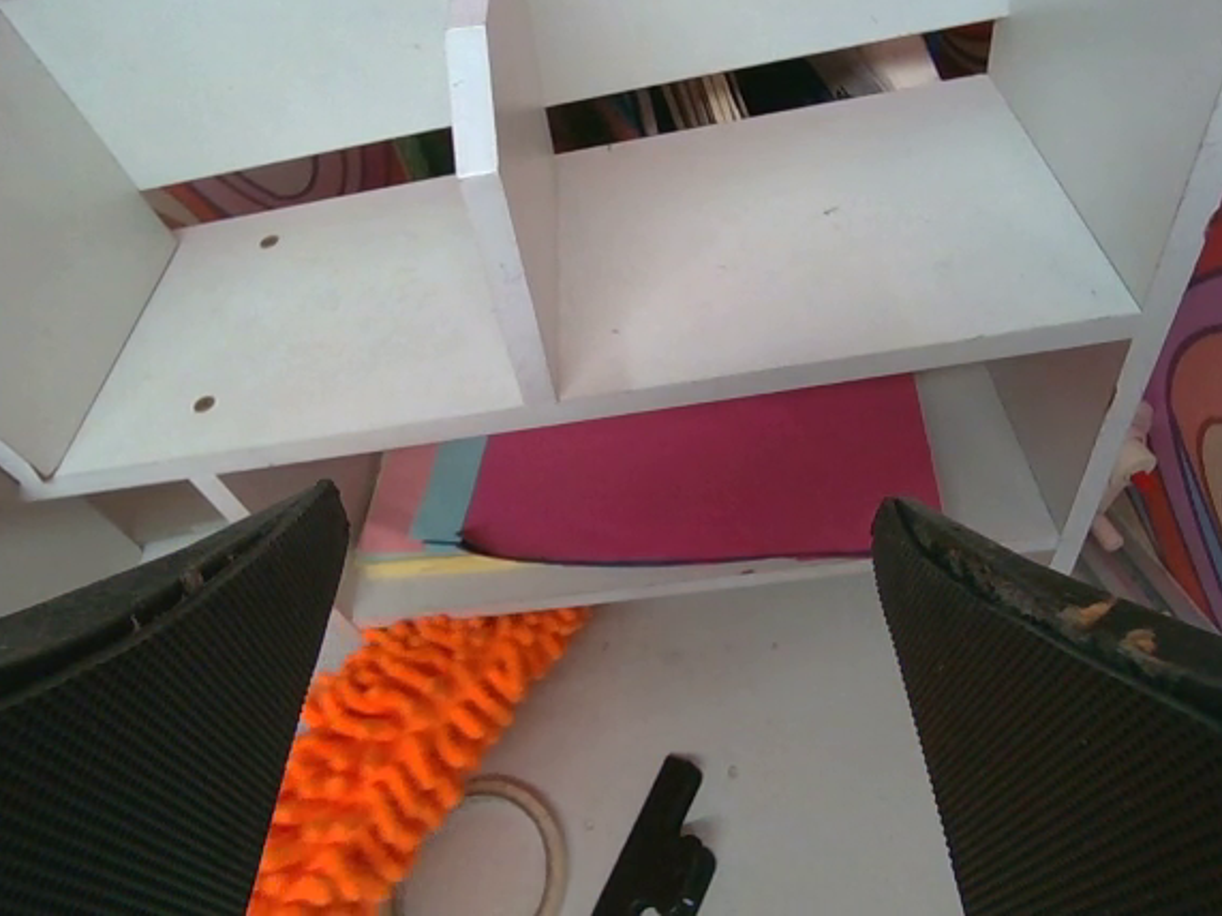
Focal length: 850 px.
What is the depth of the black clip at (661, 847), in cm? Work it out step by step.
Physical span: about 4.3 cm
Endpoints: (630, 832), (713, 872)
Span in the image = sqrt((713 - 630)^2 + (872 - 832)^2) = 92 px
Distance = focal length * physical span / span in the image = 850 * 4.3 / 92 = 39.7 cm
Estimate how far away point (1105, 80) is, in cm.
25.0
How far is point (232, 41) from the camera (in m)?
0.32
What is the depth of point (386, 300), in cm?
32.8
